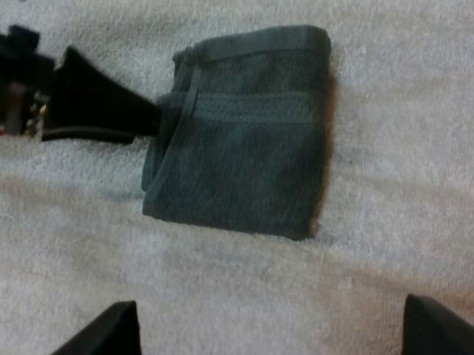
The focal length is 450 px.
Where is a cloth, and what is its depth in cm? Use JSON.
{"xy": [234, 162], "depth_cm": 36.2}
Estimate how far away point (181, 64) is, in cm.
40.4
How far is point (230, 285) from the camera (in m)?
0.35
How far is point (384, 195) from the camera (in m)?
0.35
